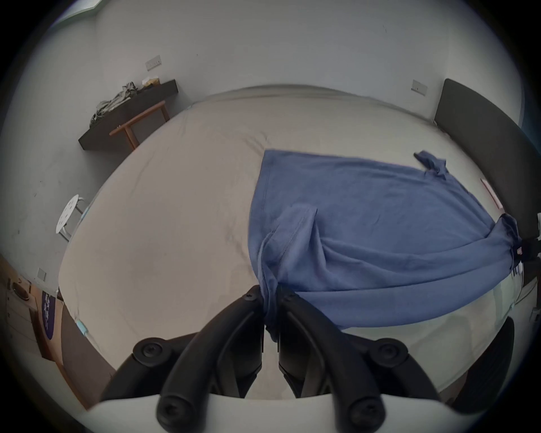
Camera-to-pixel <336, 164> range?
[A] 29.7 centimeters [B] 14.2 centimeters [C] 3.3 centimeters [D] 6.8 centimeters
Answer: [A]
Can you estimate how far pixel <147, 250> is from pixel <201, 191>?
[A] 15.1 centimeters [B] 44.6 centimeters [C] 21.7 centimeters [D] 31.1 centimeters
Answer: [A]
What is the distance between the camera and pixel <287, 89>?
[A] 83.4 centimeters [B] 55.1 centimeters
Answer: [A]
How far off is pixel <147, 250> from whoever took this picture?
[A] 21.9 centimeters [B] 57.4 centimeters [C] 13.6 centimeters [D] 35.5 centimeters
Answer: [A]
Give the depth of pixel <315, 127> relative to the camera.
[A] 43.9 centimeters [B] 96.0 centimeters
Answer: [A]
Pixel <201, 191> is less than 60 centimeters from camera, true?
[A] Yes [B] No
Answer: [A]
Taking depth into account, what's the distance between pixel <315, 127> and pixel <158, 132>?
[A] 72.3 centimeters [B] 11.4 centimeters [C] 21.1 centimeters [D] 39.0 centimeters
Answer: [A]
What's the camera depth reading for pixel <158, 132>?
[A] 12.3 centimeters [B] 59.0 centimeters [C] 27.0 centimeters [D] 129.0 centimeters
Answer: [B]
